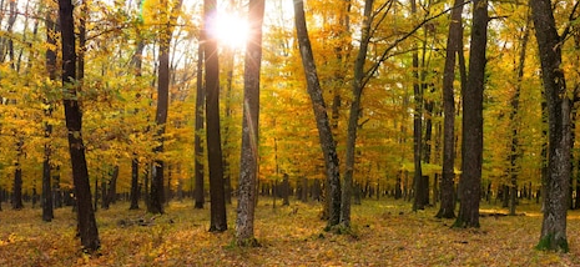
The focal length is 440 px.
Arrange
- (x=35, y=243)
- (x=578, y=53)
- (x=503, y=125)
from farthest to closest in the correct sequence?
(x=503, y=125) → (x=35, y=243) → (x=578, y=53)

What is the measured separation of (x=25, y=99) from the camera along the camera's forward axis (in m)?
15.1

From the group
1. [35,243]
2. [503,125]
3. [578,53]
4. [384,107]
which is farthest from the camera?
[503,125]

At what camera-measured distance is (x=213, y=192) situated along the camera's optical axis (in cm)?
1296

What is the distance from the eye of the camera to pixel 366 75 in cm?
1372

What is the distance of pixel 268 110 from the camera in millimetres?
18446

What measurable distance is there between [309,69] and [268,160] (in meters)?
13.0

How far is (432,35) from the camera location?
51.3 feet

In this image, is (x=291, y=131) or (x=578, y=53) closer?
(x=578, y=53)

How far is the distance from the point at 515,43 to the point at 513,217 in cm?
1286

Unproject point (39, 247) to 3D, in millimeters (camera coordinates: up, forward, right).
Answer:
(-3048, 11814, -6685)

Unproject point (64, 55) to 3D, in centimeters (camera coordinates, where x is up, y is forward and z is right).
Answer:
(190, 1082, -549)

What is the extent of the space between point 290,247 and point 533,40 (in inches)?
772

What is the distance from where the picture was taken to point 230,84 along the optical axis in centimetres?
2819

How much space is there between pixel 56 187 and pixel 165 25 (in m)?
21.5

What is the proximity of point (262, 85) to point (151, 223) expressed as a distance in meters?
10.7

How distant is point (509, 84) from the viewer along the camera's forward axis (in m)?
23.3

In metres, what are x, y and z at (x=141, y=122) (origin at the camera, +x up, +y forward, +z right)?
(0.48, 20.07, -6.74)

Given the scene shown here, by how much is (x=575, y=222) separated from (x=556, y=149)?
10.0m

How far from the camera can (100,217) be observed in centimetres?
2079

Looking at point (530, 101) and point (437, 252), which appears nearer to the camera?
point (437, 252)

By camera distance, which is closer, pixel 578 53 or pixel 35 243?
pixel 578 53

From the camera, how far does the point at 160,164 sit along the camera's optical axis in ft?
70.5
